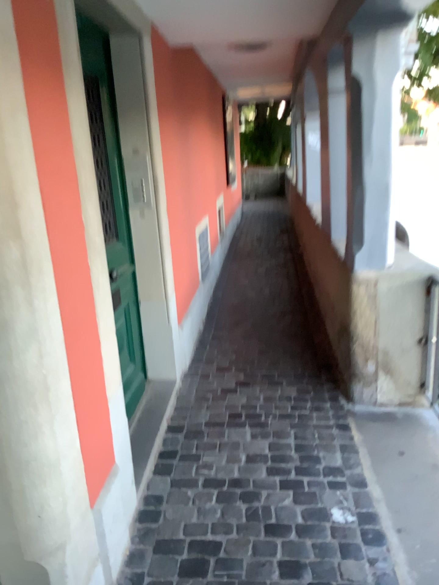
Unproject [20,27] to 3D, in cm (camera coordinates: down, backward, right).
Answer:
(-64, -120, -49)

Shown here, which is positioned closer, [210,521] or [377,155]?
[210,521]

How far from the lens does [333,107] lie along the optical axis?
10.3 feet

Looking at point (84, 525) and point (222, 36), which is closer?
point (84, 525)

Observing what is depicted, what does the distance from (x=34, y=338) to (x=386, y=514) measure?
150 centimetres

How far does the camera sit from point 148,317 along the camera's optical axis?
2.76 metres

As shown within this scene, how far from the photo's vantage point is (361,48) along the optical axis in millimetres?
2191

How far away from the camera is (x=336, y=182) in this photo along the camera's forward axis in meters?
3.23

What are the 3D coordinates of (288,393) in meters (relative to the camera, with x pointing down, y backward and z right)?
(0.63, -2.84, 0.41)

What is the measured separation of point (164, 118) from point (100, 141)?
878 millimetres

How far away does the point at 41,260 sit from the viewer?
1219 mm

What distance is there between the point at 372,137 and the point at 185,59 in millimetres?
2005

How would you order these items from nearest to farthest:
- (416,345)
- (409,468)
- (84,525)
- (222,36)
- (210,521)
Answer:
(84,525) → (210,521) → (409,468) → (416,345) → (222,36)

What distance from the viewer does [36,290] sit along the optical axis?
1.20 metres

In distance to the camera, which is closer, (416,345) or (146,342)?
(416,345)

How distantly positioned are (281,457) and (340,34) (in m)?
1.97

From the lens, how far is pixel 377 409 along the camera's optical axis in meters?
2.63

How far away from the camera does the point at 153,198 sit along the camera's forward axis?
2.70 m

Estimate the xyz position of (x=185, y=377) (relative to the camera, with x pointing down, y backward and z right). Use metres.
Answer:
(0.59, -3.11, -0.21)

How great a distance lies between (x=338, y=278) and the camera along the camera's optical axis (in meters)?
3.05

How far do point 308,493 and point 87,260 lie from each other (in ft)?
4.29

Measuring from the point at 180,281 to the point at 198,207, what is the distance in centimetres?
99

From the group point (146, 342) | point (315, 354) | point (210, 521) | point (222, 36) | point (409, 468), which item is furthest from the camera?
point (315, 354)
